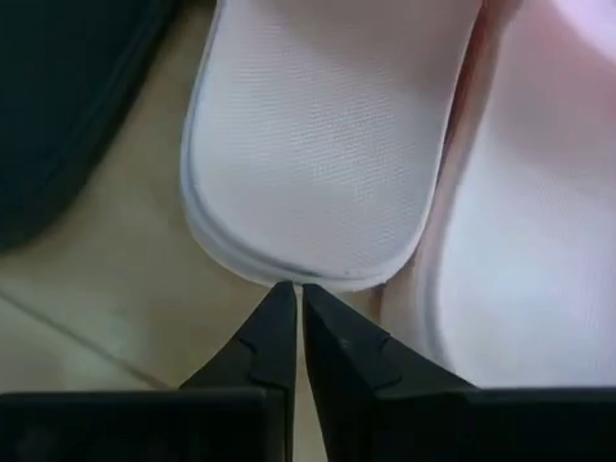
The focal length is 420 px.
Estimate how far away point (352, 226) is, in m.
0.12
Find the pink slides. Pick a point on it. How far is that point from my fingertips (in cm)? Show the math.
Where the fingertips would meet: at (309, 304), depth ≈ 10.9 cm
Pink slides: at (322, 143), depth ≈ 12.9 cm
Ahead = object depth - fingertip depth = 12.9 - 10.9 = 2.0 cm
Right of the fingertips ≈ 0.6 cm
Down from the fingertips ≈ -4.6 cm
Distance = sqrt(ahead^2 + right^2 + down^2) = sqrt(2.0^2 + 0.6^2 + (-4.6)^2) = 5.1 cm
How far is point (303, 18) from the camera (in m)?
0.14
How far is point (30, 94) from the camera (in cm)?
12.6
